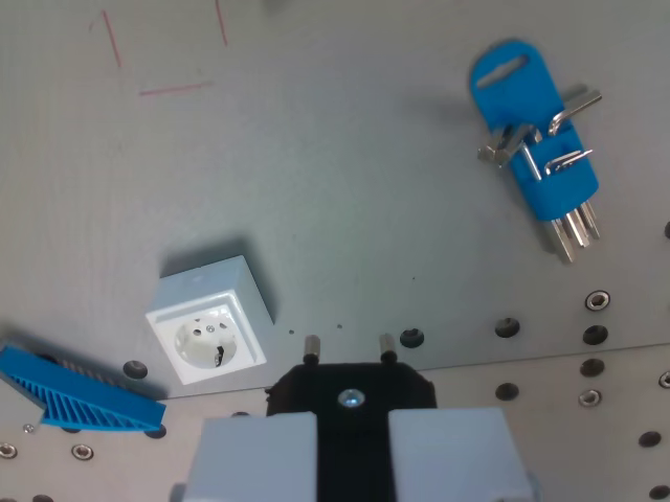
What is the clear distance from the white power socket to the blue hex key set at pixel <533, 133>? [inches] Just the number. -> 6.6
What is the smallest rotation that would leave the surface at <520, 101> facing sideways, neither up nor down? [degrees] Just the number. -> 82
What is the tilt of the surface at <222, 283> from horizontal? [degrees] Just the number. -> 87
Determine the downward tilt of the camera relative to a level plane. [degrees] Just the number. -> 62
